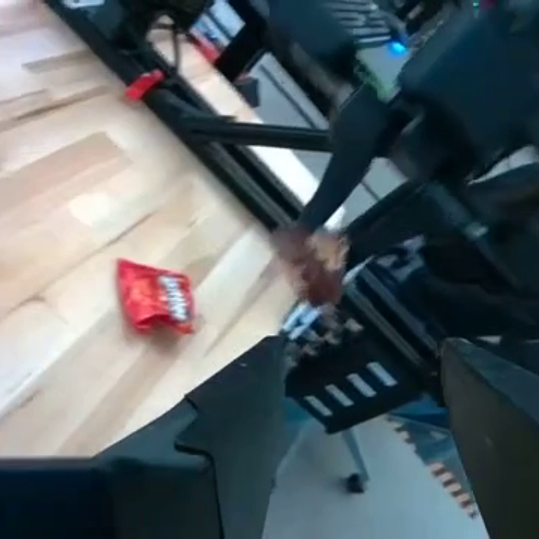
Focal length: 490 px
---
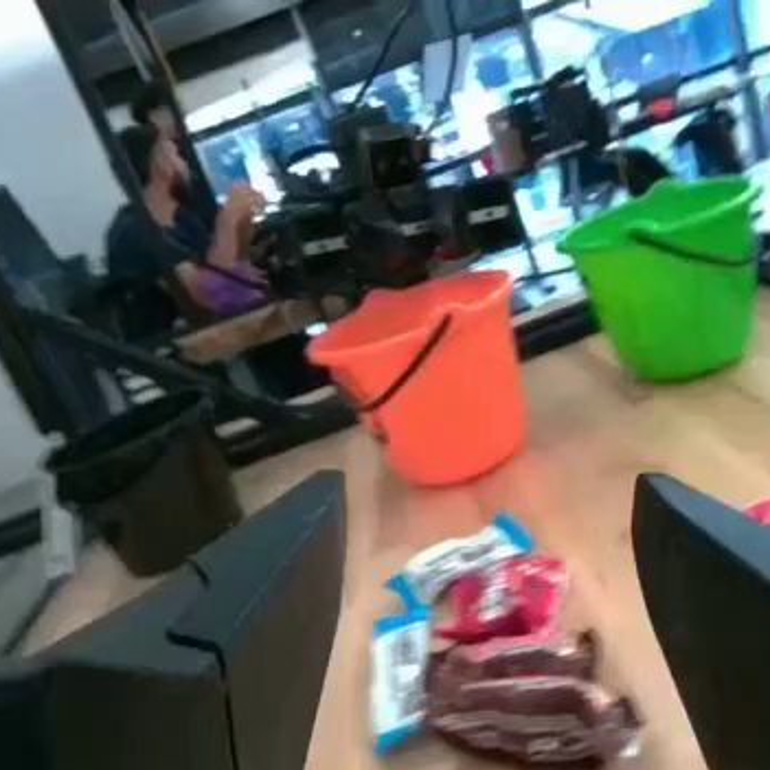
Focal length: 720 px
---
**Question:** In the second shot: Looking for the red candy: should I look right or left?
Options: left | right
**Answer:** right

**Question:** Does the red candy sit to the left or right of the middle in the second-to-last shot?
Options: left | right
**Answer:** left

